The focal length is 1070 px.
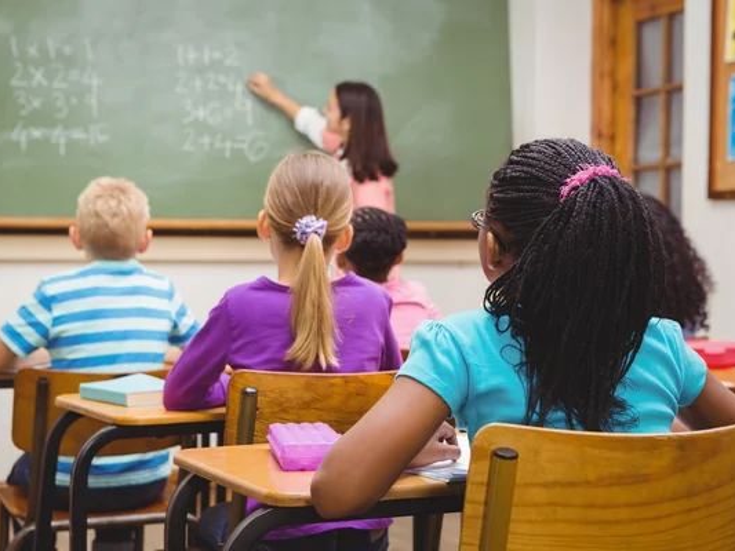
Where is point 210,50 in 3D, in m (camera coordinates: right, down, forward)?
(-0.66, -0.95, 4.50)

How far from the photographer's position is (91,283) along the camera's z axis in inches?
108

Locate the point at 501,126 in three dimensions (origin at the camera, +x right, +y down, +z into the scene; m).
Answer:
(0.63, -0.71, 5.09)

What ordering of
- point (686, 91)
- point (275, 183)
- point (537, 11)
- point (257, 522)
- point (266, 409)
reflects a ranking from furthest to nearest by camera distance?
point (537, 11), point (686, 91), point (275, 183), point (266, 409), point (257, 522)

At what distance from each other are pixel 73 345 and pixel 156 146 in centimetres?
186

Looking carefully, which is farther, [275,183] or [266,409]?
[275,183]

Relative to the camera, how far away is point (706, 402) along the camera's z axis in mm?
1468

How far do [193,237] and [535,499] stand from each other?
354 cm

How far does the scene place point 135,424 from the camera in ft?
6.26

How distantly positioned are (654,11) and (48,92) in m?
2.61

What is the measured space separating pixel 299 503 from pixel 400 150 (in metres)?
3.80

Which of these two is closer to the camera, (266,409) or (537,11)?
(266,409)

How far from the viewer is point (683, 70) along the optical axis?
4.48 meters

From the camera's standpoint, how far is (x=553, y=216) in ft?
4.25

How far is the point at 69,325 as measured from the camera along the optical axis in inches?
107

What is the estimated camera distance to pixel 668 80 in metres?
4.63

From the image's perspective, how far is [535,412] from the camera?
4.21 ft

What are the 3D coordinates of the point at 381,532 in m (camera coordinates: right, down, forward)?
(0.03, 0.48, 1.99)

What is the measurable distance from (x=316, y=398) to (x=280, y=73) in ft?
10.0

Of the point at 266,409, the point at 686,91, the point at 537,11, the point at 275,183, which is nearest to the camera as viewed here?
the point at 266,409

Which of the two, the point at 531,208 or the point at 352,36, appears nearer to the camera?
the point at 531,208

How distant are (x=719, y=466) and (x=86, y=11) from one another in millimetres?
3686

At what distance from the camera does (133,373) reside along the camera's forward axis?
241cm
